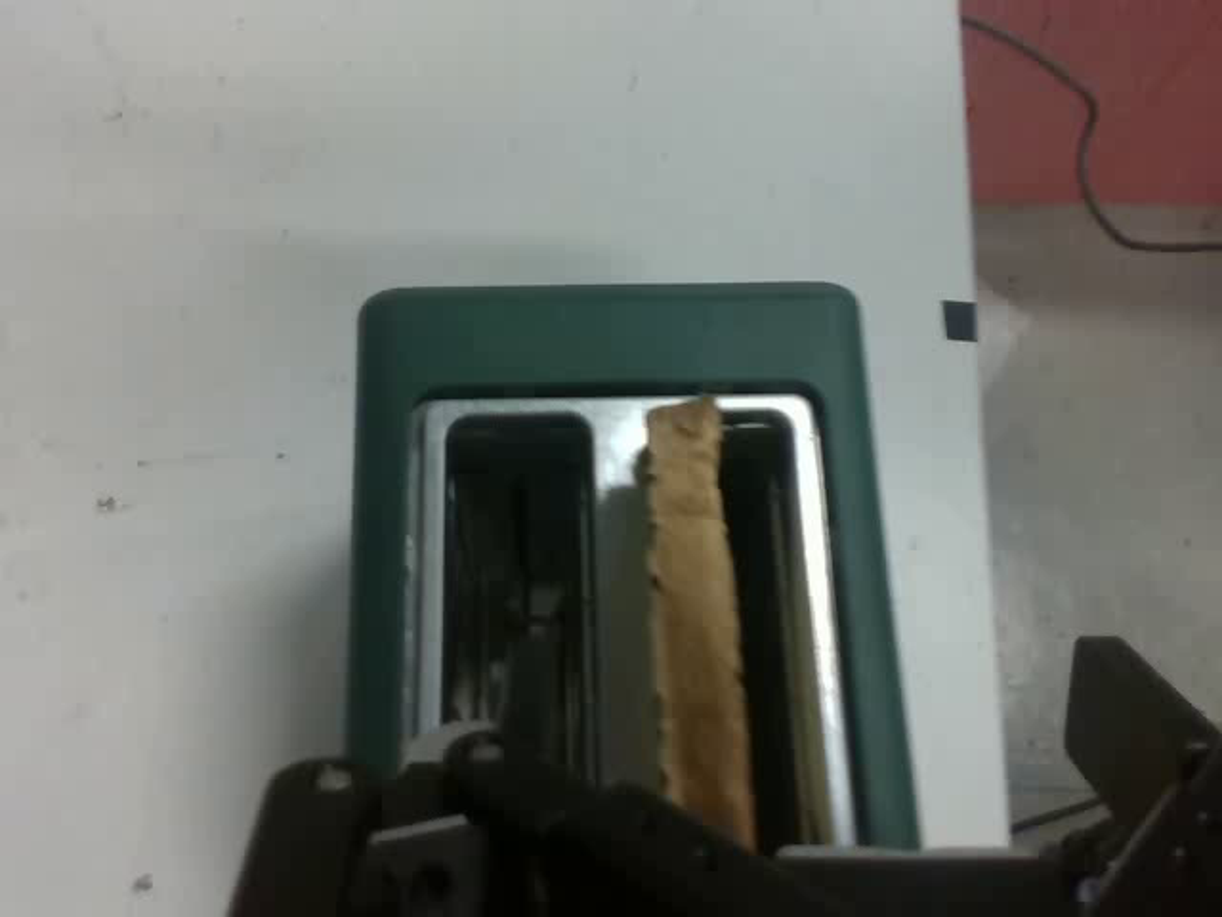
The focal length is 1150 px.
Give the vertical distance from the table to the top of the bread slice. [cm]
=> 21.8
